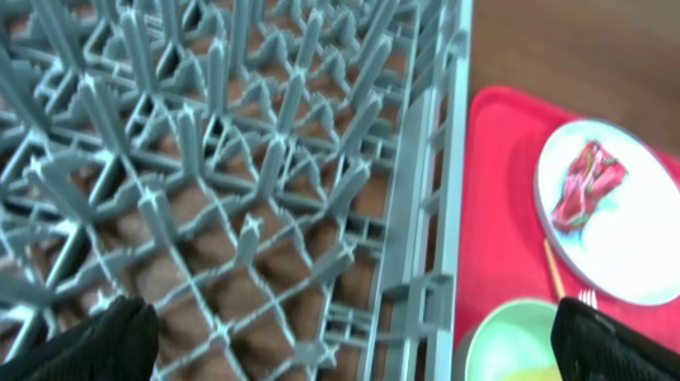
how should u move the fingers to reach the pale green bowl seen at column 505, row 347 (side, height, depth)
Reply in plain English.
11.7 centimeters right, 19.0 centimeters down and 15.6 centimeters forward to get there.
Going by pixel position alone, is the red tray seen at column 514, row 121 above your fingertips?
Yes.
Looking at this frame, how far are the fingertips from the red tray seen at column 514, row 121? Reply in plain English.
Approximately 38.3 centimeters.
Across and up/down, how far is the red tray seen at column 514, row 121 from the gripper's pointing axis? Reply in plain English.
To center the red tray seen at column 514, row 121 on the tool axis, the gripper moves 16.6 centimeters right and 6.8 centimeters down.
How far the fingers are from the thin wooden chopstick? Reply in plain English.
approx 33.2 centimeters
